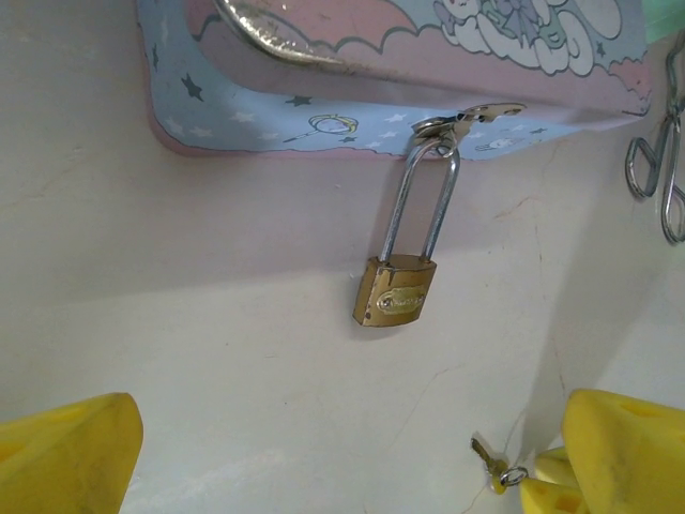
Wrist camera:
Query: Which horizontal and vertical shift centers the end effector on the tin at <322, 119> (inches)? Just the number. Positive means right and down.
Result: (-0.3, -2.2)
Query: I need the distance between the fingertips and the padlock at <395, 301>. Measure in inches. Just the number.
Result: 2.8
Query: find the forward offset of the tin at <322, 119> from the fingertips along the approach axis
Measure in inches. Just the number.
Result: 2.1
